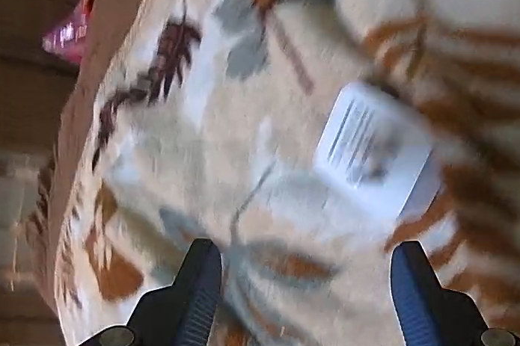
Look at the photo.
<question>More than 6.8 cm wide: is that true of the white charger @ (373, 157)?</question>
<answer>no</answer>
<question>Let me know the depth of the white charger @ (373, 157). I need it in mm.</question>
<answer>Roughly 168 mm from the viewpoint.</answer>
